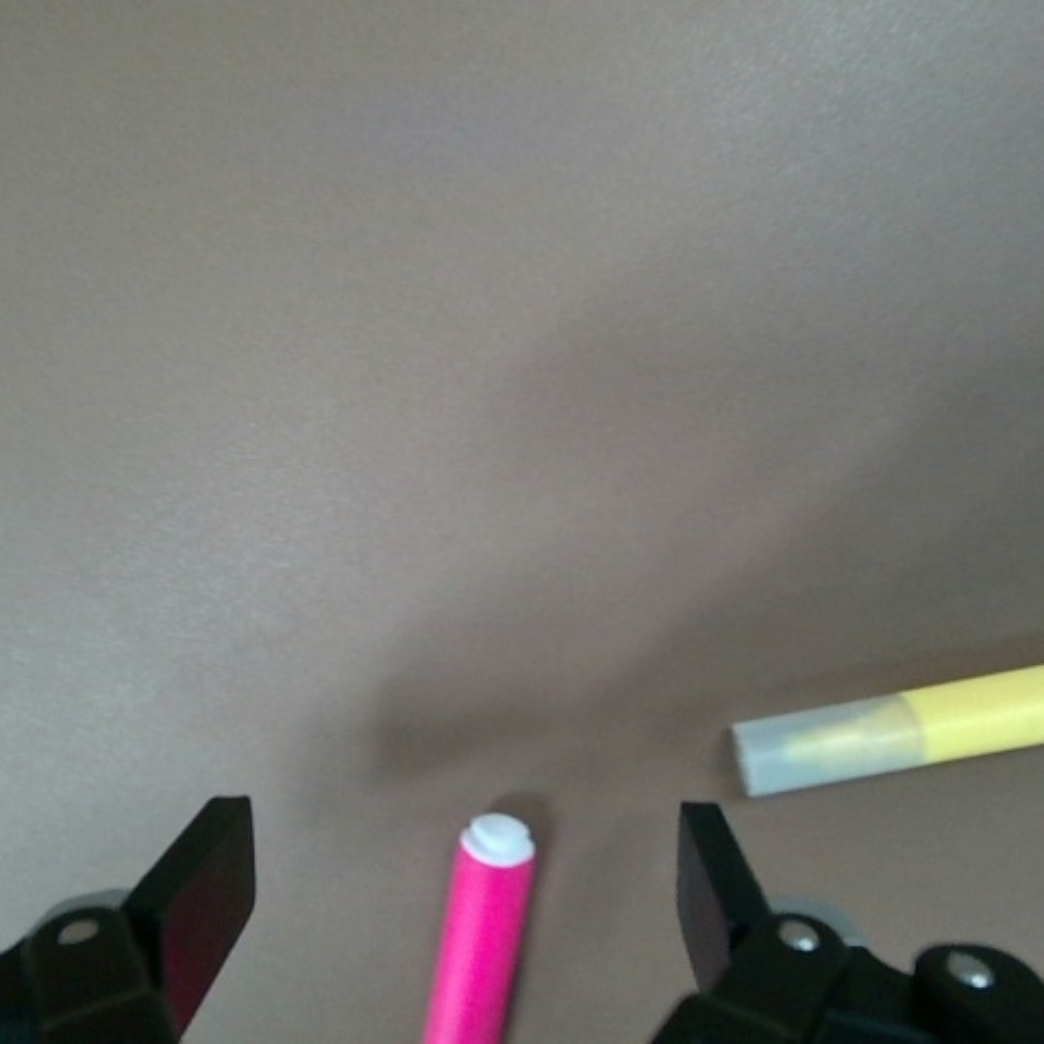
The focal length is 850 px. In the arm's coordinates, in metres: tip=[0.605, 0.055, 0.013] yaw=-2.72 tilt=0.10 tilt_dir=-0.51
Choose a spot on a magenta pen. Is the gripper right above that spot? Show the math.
Magenta pen: at (486, 934)
Going straight down, the gripper lands at: (484, 793)
Error right in the picture ≈ 0.001 m
Error up in the picture ≈ -0.027 m
Picture right, in the arm's axes = (cos(yaw), sin(yaw)) = (cos(-2.72), sin(-2.72)) = (-0.912, -0.409)
Picture up, in the arm's axes = (-sin(yaw), cos(yaw)) = (0.409, -0.912)
Move = error right · picture right + error up · picture up = 0.001 · (-0.912, -0.409) + (-0.027) · (0.409, -0.912) = (-0.012, 0.024) m
New position = tip + move = (0.605, 0.055) + (-0.012, 0.024) = (0.593, 0.079) m
Length of the move = √((-0.012)² + 0.024²) = 0.027 m
Lined up (within 0.02 m)? 0.027 ≥ 0.02, so no
